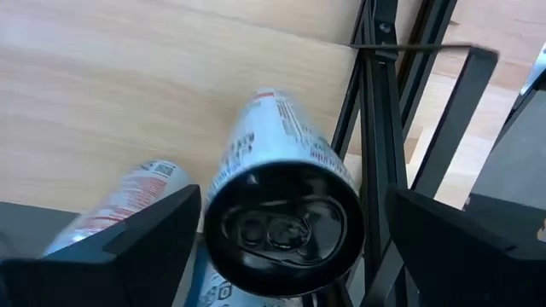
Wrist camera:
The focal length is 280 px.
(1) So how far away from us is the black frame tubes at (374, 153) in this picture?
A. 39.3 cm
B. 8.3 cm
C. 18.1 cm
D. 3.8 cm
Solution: C
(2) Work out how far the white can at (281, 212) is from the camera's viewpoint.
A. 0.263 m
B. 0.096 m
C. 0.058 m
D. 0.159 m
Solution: B
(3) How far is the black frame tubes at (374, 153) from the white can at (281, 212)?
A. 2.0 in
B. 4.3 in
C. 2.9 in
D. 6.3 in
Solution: B
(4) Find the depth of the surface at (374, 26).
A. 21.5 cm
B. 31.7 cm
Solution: A
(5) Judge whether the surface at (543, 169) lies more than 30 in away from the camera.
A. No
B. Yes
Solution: B
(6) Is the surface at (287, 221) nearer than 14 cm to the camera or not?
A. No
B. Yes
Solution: B
